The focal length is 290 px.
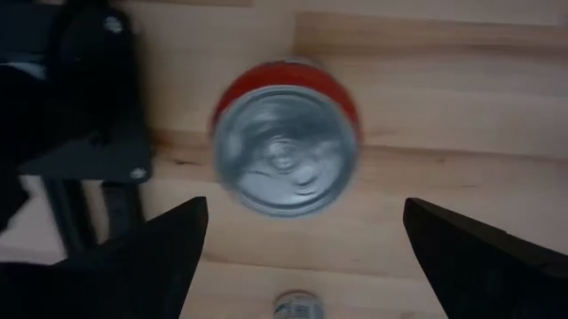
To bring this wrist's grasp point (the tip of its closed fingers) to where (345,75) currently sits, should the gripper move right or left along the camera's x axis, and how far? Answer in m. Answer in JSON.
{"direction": "right", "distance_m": 0.034}

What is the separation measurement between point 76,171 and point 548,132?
374 millimetres

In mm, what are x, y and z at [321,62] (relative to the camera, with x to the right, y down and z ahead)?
(26, -73, 208)

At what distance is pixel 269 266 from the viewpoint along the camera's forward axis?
291 millimetres

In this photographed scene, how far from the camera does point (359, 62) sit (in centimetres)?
20.7

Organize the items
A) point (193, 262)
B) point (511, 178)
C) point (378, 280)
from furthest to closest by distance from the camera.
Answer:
point (378, 280), point (511, 178), point (193, 262)

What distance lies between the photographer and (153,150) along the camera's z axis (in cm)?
24.2

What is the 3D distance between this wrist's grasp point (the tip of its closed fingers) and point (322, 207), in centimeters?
0.8

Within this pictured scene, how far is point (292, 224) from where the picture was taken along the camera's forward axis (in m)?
0.269

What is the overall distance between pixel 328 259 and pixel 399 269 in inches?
2.86

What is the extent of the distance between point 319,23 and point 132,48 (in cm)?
12.8

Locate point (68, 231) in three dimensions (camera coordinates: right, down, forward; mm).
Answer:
(-197, 63, 258)

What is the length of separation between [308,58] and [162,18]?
0.106m

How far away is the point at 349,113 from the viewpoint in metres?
0.106

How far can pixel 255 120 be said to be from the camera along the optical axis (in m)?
0.103

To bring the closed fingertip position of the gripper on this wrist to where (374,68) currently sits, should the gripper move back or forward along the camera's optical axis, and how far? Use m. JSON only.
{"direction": "forward", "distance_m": 0.099}

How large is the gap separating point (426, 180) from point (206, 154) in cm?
18.8

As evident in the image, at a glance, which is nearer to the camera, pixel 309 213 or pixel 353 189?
pixel 309 213

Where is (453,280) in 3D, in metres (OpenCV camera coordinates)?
(0.048, 0.034, 0.082)

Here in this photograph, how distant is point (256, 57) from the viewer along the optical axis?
0.208 metres

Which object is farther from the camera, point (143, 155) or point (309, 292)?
point (309, 292)

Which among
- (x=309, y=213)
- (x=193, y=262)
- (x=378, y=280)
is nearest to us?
(x=193, y=262)

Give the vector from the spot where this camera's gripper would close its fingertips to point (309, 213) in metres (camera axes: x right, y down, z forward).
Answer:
(-0.001, 0.002, 0.008)

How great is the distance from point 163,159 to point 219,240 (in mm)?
95

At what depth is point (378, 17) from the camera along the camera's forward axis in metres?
0.195

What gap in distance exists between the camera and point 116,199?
23.9 cm

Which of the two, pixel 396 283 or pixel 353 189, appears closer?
pixel 353 189
